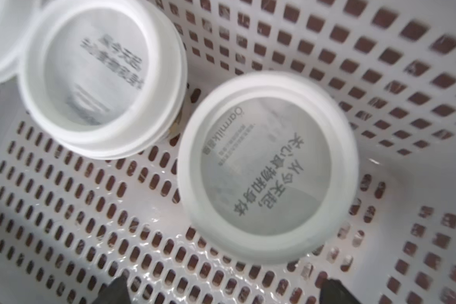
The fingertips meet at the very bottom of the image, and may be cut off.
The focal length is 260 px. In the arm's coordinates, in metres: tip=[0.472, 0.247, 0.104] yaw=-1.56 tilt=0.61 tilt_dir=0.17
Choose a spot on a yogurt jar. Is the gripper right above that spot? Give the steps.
Yogurt jar: at (269, 158)
Where the gripper would land: (237, 244)
Gap right in the picture ≈ 0.016 m
Gap up in the picture ≈ 0.046 m
Picture right, in the arm's axes = (cos(yaw), sin(yaw)) = (cos(-1.56), sin(-1.56)) = (0.011, -1.000)
Picture up, in the arm's axes = (-sin(yaw), cos(yaw)) = (1.000, 0.011)
Move = gap right × picture right + gap up × picture up = 0.016 × (0.011, -1.000) + 0.046 × (1.000, 0.011) = (0.046, -0.015) m
Target = tip + move = (0.472, 0.247) + (0.046, -0.015) = (0.518, 0.232) m
Distance to move = √(0.046² + (-0.015)²) = 0.048 m
Lined up (within 0.02 m)? 0.048 ≥ 0.02, so no
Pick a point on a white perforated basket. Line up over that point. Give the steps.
White perforated basket: at (453, 52)
Where the gripper would land: (237, 244)
Gap right in the picture ≈ 0.079 m
Gap up in the picture ≈ 0.079 m
Picture right, in the arm's axes = (cos(yaw), sin(yaw)) = (cos(-1.56), sin(-1.56)) = (0.011, -1.000)
Picture up, in the arm's axes = (-sin(yaw), cos(yaw)) = (1.000, 0.011)
Move = gap right × picture right + gap up × picture up = 0.079 × (0.011, -1.000) + 0.079 × (1.000, 0.011) = (0.080, -0.078) m
Target = tip + move = (0.472, 0.247) + (0.080, -0.078) = (0.552, 0.169) m
Distance to move = √(0.080² + (-0.078)²) = 0.112 m
Lined up to begin with (within 0.02 m)? 0.112 ≥ 0.02, so no
